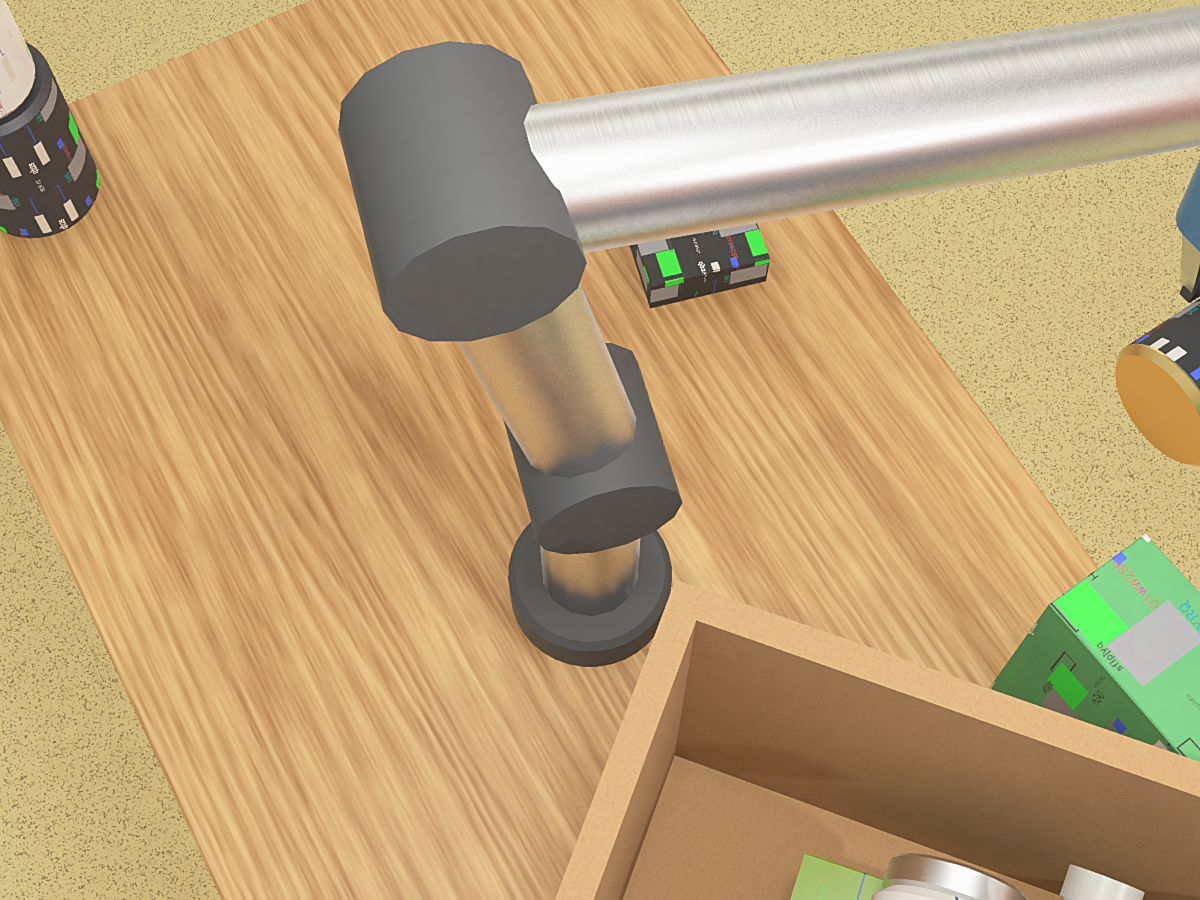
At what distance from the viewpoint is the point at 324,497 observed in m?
0.96

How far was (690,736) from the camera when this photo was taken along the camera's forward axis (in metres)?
0.85

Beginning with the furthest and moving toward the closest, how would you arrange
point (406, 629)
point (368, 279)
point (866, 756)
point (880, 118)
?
point (368, 279) > point (406, 629) > point (866, 756) > point (880, 118)

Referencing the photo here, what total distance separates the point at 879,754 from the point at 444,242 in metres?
0.37

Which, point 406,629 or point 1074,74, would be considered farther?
point 406,629

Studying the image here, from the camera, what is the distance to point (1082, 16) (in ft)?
6.29

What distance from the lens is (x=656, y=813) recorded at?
0.88m

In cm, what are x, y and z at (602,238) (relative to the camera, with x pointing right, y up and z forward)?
(0.1, 7.1, 55.9)

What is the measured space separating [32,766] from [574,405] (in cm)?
106.2

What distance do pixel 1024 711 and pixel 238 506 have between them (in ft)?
1.56

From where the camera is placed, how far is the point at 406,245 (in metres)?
0.52

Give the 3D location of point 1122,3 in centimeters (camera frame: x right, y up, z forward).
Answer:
(60.1, 51.3, 192.4)

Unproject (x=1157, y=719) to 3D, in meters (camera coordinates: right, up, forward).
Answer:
(0.244, -0.118, 0.732)

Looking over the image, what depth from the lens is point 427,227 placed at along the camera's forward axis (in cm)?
51.9

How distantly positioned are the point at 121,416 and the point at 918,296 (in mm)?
999

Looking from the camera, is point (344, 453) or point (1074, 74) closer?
point (1074, 74)

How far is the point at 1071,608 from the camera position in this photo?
75.4 centimetres

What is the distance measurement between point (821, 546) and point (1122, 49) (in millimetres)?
413

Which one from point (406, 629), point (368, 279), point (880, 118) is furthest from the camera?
point (368, 279)

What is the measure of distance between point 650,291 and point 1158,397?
299mm

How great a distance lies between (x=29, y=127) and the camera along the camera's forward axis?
94.9 centimetres

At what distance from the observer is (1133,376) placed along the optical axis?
2.872 feet
